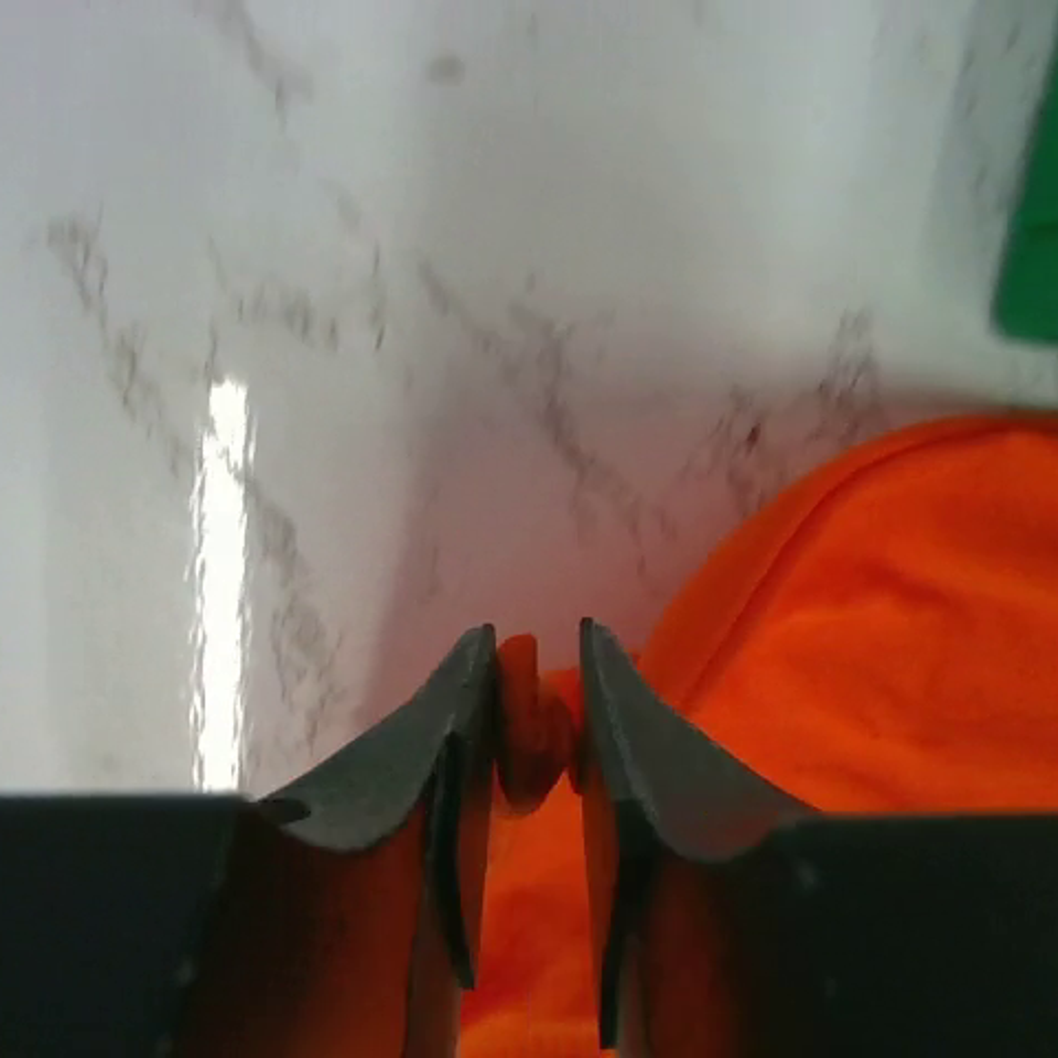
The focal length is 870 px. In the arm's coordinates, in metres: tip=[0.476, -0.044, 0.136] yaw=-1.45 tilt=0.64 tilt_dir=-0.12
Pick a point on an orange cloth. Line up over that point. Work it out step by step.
Orange cloth: at (536, 710)
Where the gripper would land: (533, 639)
Offset right in the image: about -0.004 m
Offset up in the image: about -0.002 m
Image right, in the arm's axes = (cos(yaw), sin(yaw)) = (cos(-1.45), sin(-1.45)) = (0.121, -0.993)
Image up, in the arm's axes = (-sin(yaw), cos(yaw)) = (0.993, 0.121)
Move = offset right * image right + offset up * image up = -0.004 * (0.121, -0.993) + (-0.002) * (0.993, 0.121) = (-0.002, 0.004) m
Goal = tip + move = (0.476, -0.044) + (-0.002, 0.004) = (0.474, -0.040) m
Distance to move = sqrt((-0.002)^2 + 0.004^2) = 0.004 m
Lined up before the move (within 0.02 m)? 0.004 < 0.02, so yes
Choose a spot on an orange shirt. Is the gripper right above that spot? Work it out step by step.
Orange shirt: at (929, 640)
Where the gripper would land: (533, 639)
Offset right in the image: about 0.153 m
Offset up in the image: about -0.055 m
Image right, in the arm's axes = (cos(yaw), sin(yaw)) = (cos(-1.45), sin(-1.45)) = (0.121, -0.993)
Image up, in the arm's axes = (-sin(yaw), cos(yaw)) = (0.993, 0.121)
Move = offset right * image right + offset up * image up = 0.153 * (0.121, -0.993) + (-0.055) * (0.993, 0.121) = (-0.036, -0.159) m
Goal = tip + move = (0.476, -0.044) + (-0.036, -0.159) = (0.440, -0.203) m
Distance to move = sqrt((-0.036)^2 + (-0.159)^2) = 0.163 m
Lined up (within 0.02 m)? 0.163 >= 0.02, so no
